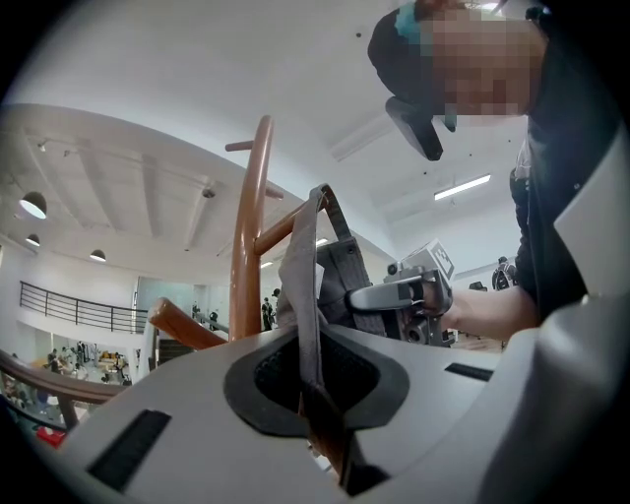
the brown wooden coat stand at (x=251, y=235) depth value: 15 cm
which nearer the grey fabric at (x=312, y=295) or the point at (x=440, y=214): the grey fabric at (x=312, y=295)
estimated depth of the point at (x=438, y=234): 306 cm
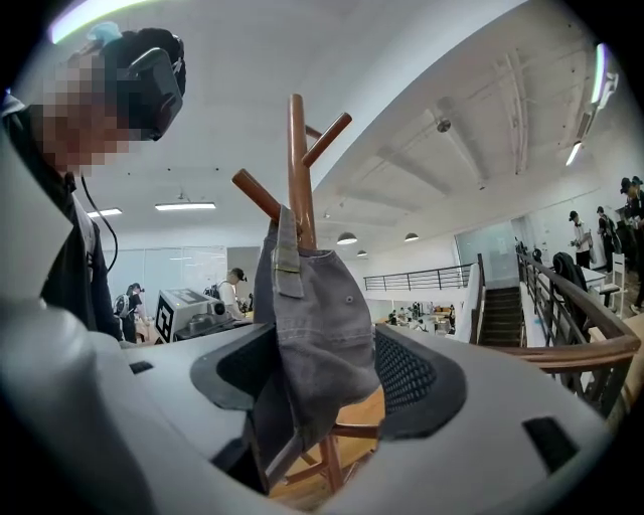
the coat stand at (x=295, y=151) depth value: 20 cm
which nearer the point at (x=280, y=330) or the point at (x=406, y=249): the point at (x=280, y=330)
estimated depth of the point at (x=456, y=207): 386 cm
